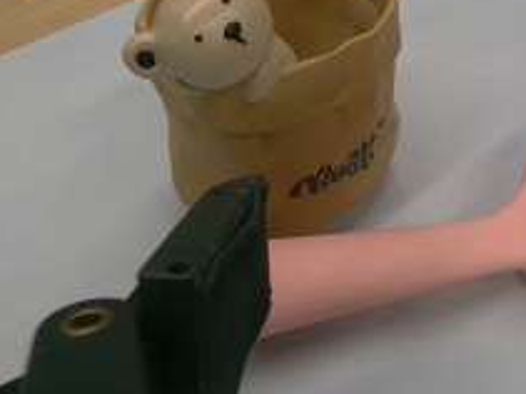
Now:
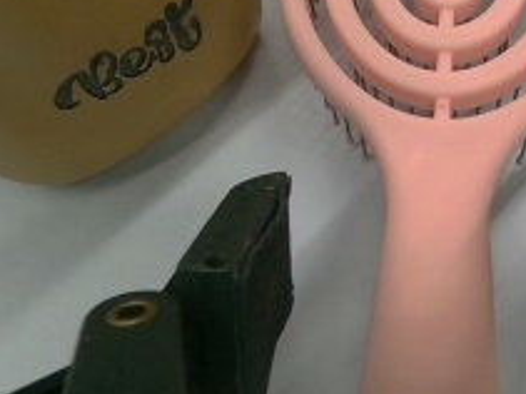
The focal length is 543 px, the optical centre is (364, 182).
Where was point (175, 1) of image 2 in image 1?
[367, 140]
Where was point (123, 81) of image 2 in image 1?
[328, 183]
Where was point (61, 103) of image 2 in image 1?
[292, 193]
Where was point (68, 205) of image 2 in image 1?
hidden
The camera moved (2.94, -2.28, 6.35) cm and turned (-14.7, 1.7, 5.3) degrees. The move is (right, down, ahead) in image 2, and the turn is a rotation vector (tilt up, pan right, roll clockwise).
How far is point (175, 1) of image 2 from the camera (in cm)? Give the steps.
Match in image 1: (367, 140)
Lens distortion: small
Without the rotation = (367, 140) rotated by (14.7, -1.7, -5.3) degrees = (340, -5)
Parallax in x = 340 - 175 = 165 px
Pixels from centre = 340 - 364 = -24 px
Depth = (focal length * move right - pixels from centre * move ahead) / parallax = (543 * 2.94 - (-24) * 6.35) / 165 = (1596.42 - (-152.4)) / 165 = 1748.82 / 165 = 10.6 cm
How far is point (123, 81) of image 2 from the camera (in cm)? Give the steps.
Match in image 1: (328, 183)
Lens distortion: small
Without the rotation = (328, 183) rotated by (14.7, -1.7, -5.3) degrees = (304, 45)
Parallax in x = 304 - 123 = 181 px
Pixels from centre = 304 - 364 = -60 px
Depth = (focal length * move right - pixels from centre * move ahead) / parallax = (543 * 2.94 - (-60) * 6.35) / 181 = (1596.42 - (-381)) / 181 = 1977.42 / 181 = 10.9 cm
